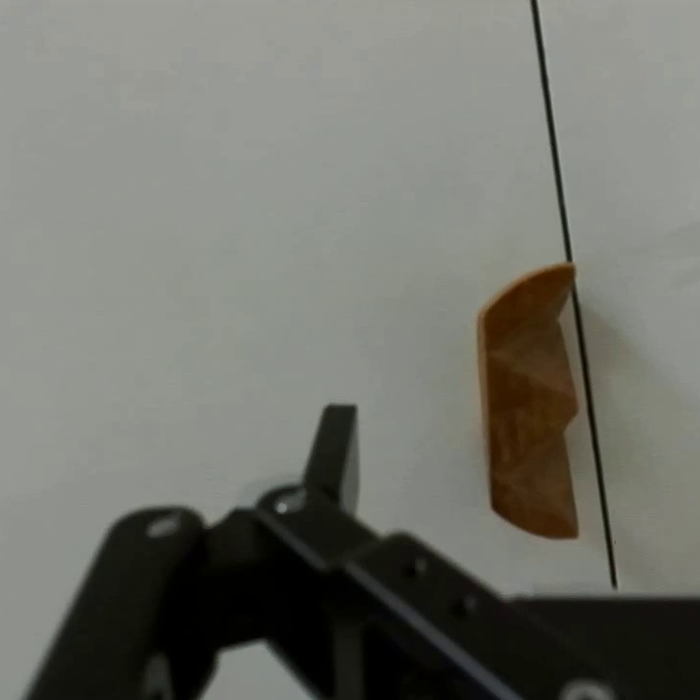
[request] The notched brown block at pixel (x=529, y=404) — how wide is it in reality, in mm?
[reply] 24 millimetres
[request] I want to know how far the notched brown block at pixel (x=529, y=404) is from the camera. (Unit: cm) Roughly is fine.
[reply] 18 centimetres
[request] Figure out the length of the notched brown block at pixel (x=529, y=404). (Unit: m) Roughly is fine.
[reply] 0.07 metres
